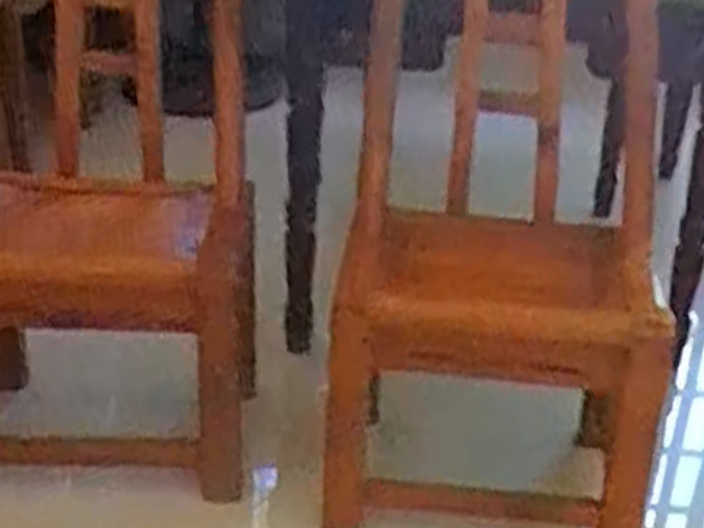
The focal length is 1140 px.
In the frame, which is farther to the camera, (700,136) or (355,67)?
(355,67)

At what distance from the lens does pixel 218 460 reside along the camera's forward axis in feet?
4.705

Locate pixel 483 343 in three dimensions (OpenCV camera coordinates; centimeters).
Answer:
(14.8, 8.9, 127.4)

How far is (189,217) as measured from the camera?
1357 mm

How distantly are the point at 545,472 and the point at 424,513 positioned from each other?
0.217 metres

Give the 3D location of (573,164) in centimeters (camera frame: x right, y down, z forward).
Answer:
(31.6, -14.2, 161.5)

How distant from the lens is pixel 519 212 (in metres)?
1.444

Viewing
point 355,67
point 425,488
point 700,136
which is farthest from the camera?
point 355,67

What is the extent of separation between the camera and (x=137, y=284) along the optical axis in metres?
1.315

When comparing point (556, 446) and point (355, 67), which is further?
point (355, 67)

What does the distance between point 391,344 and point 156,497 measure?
40.9cm

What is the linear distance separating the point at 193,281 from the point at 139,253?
74 millimetres

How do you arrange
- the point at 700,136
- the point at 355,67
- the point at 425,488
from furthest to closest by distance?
1. the point at 355,67
2. the point at 700,136
3. the point at 425,488

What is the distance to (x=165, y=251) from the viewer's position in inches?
52.35

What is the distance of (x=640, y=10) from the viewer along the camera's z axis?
141.9 centimetres

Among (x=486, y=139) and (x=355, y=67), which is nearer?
(x=486, y=139)

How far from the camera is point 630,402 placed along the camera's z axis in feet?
4.170

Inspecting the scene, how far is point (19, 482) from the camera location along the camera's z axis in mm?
1450

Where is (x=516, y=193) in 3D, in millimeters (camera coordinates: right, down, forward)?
(208, -88, 1433)

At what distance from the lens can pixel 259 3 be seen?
1816 mm

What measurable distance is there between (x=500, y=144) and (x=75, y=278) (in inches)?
21.13

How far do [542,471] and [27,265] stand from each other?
0.711m

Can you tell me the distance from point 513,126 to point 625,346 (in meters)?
0.318
